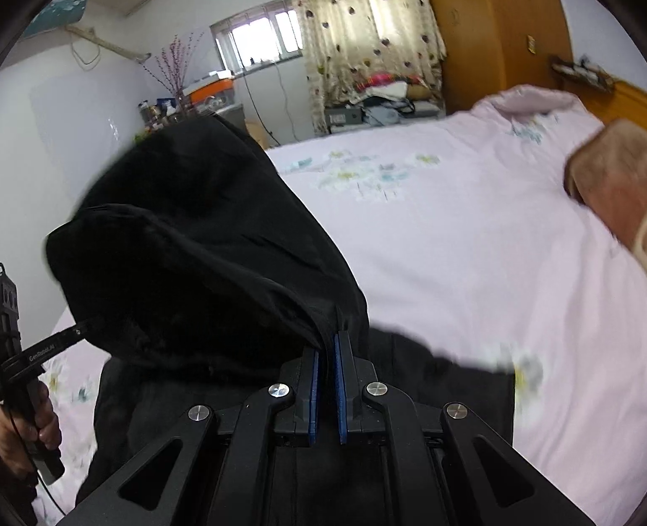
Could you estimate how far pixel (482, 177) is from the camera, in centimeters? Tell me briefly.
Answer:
The depth of pixel (482, 177) is 49.0 cm.
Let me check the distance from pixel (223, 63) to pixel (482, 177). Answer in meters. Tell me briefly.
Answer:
Taking depth into account, pixel (223, 63) and pixel (482, 177) are 1.862 m apart.
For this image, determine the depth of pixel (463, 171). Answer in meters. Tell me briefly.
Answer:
The distance between the lens and pixel (463, 171) is 0.530 m.
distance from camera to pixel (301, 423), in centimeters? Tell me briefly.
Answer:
Pixel (301, 423) sits 6.1 cm from the camera.
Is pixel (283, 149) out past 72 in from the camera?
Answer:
nope
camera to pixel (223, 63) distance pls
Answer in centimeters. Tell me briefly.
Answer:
From the viewpoint of this photo, pixel (223, 63) is 134.6 cm away.
